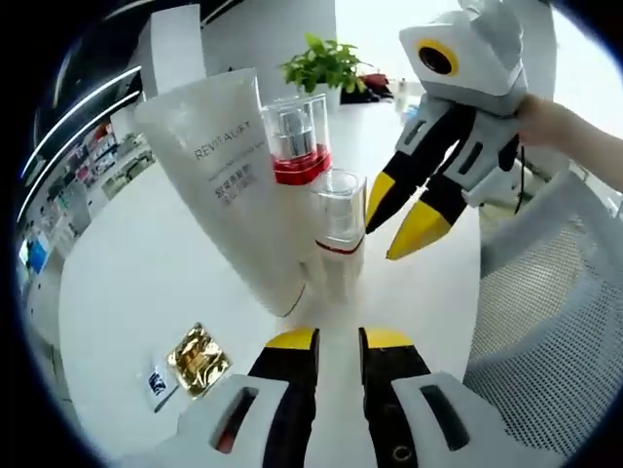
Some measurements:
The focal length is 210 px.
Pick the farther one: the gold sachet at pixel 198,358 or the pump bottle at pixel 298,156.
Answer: the gold sachet
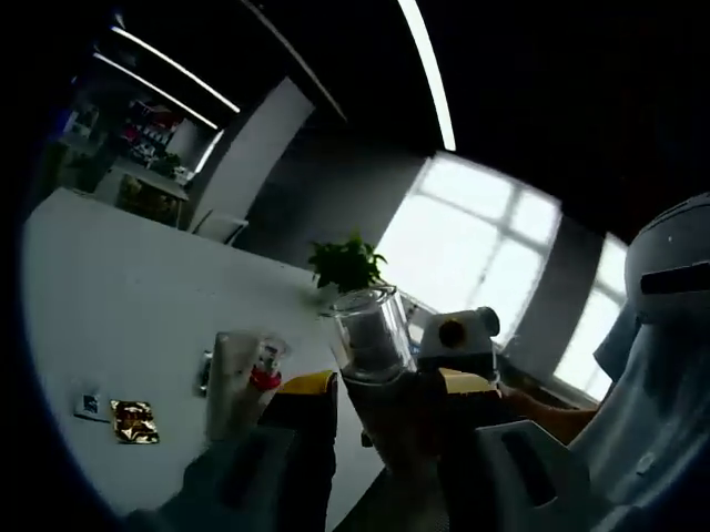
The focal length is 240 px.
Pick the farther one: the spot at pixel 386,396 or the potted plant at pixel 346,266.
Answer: the potted plant at pixel 346,266
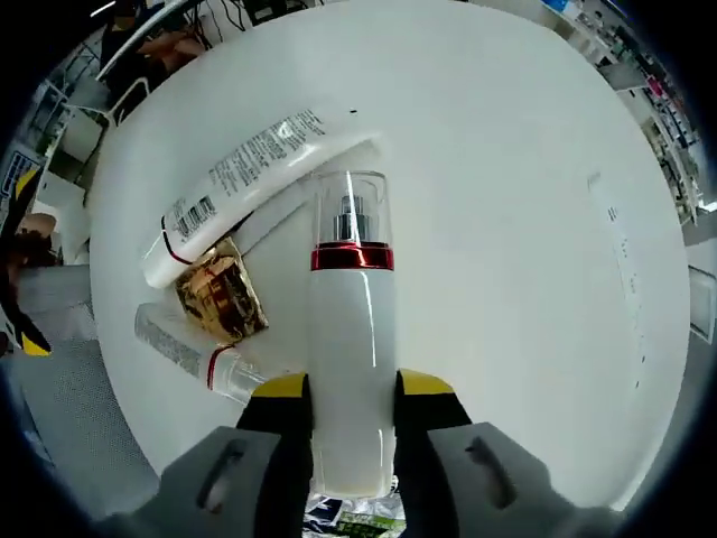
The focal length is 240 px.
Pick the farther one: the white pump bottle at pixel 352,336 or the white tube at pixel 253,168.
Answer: the white tube
